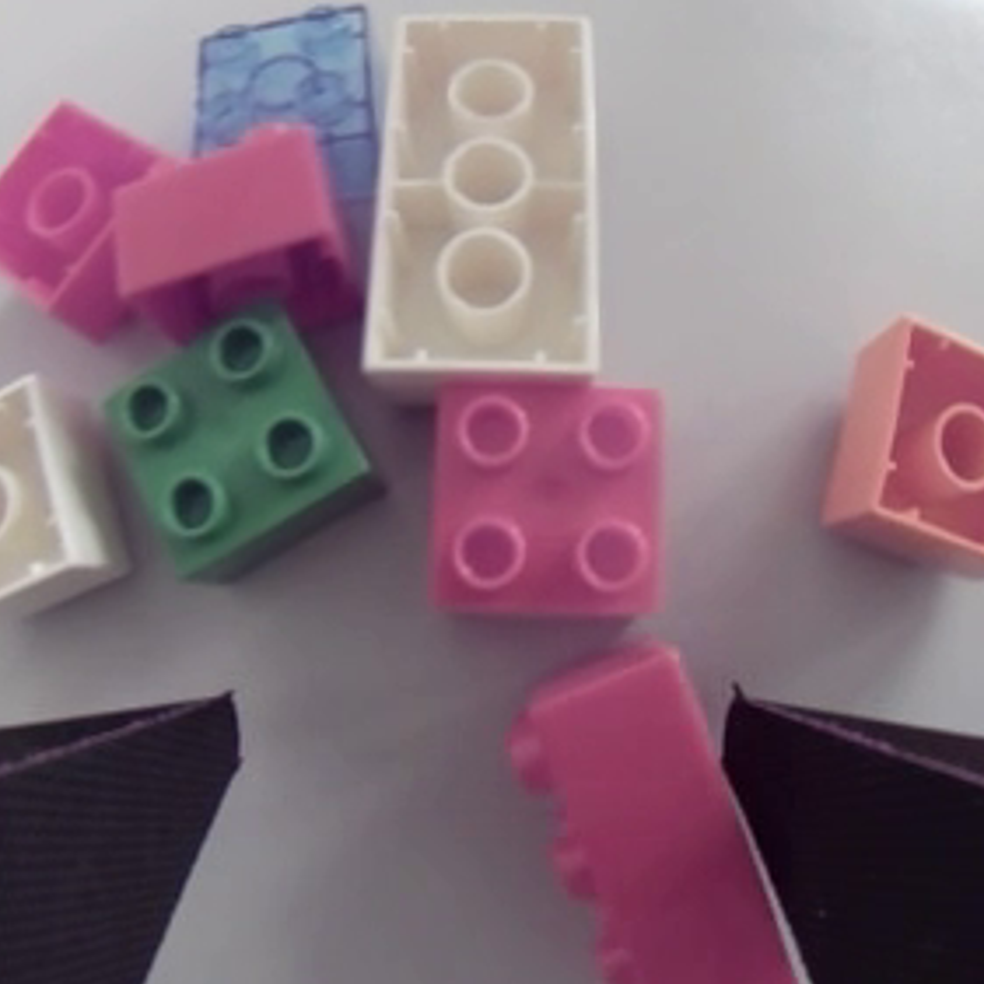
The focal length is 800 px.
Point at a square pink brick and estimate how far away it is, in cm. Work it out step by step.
Location: (548, 495)
Endpoints: (546, 383), (546, 618)
Span in the image = 618 - 383 = 235 px
Real span ≈ 3.1 cm
Distance from the camera = focal length · real span / span in the image = 800 · 3.1 / 235 = 10.6 cm
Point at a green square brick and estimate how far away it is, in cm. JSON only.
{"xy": [236, 442], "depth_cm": 10.9}
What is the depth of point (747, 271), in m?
0.129
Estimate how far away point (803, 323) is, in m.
0.127
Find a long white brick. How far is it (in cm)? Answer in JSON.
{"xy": [481, 201], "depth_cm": 11.4}
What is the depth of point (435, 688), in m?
0.122
